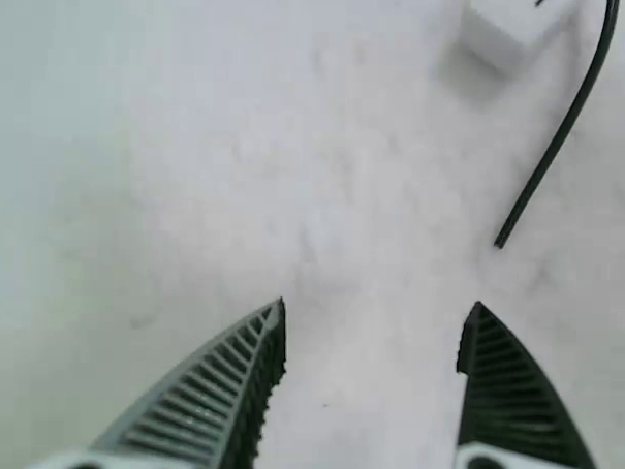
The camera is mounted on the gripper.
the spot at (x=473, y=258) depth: 178mm
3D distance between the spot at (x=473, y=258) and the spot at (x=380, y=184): 46mm
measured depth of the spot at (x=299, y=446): 183mm
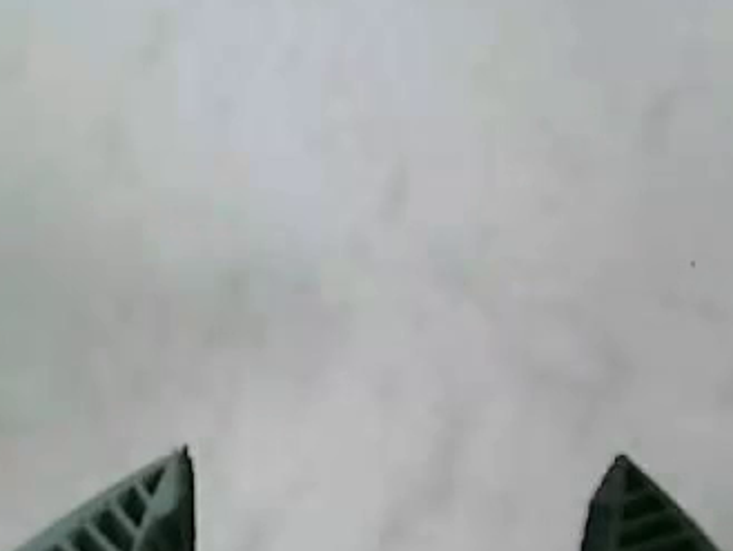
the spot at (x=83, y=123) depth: 187mm
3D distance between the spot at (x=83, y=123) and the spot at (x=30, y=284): 32mm
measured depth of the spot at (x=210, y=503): 176mm
